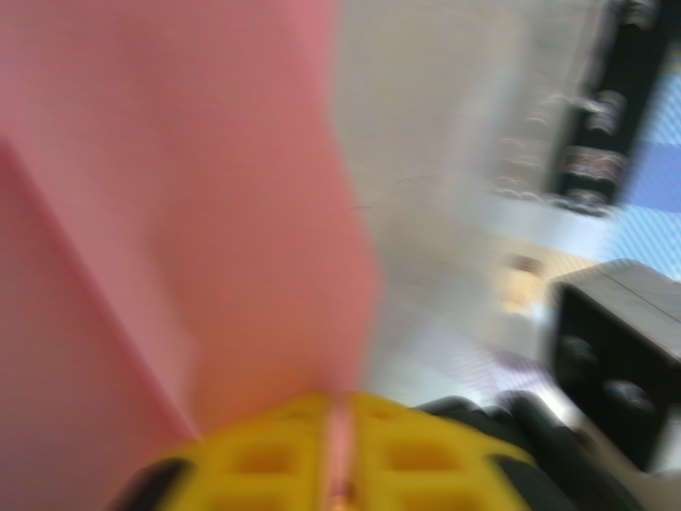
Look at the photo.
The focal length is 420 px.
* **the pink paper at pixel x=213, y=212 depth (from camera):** 78 mm.
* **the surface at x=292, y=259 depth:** 103 mm.
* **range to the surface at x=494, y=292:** 358 mm.
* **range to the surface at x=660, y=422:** 99 mm.
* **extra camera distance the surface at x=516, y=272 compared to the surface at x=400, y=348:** 243 mm.
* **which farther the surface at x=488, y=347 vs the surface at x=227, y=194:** The surface at x=488, y=347.
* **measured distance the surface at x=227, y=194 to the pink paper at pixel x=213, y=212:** 4 mm.
